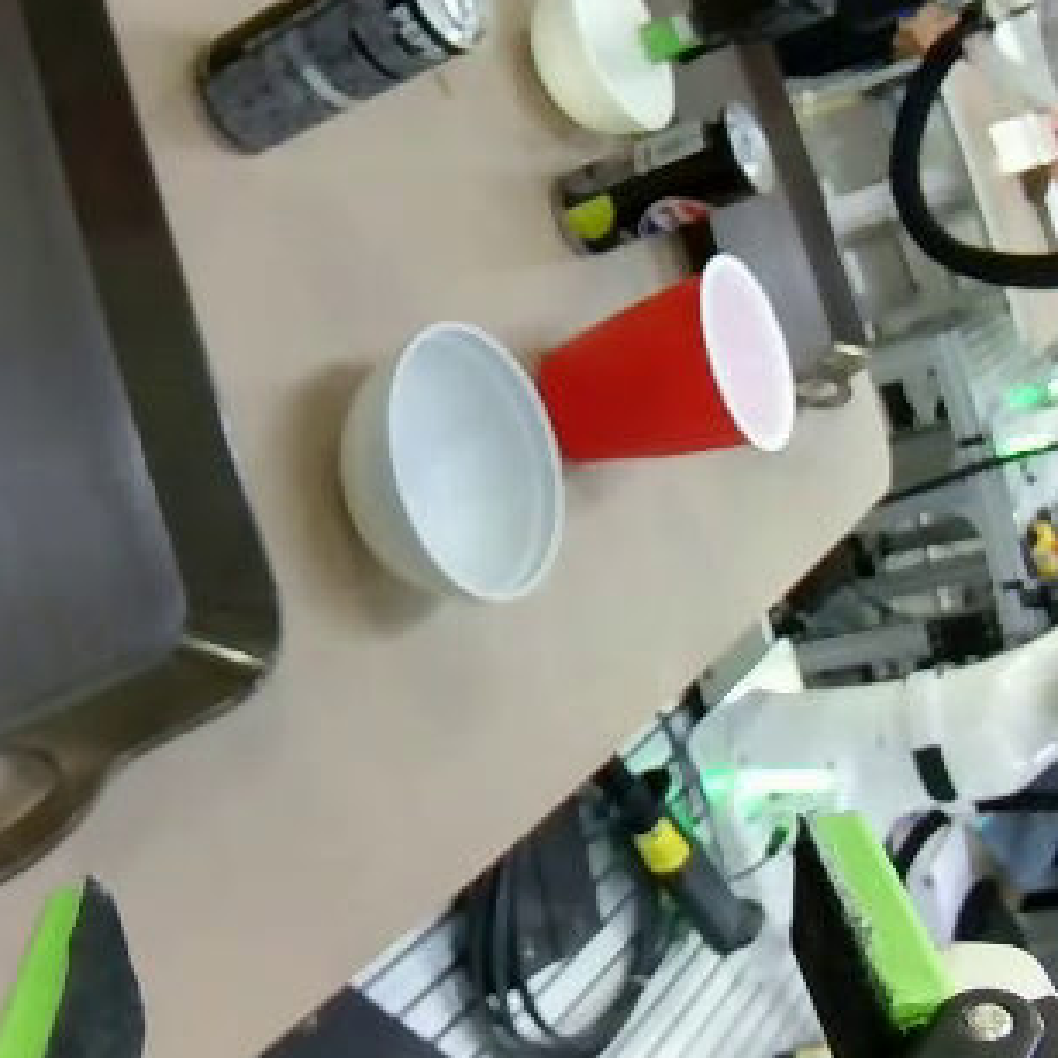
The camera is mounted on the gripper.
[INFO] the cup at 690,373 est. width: 75 mm
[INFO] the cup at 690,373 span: 123 mm
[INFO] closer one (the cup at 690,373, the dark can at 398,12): The dark can
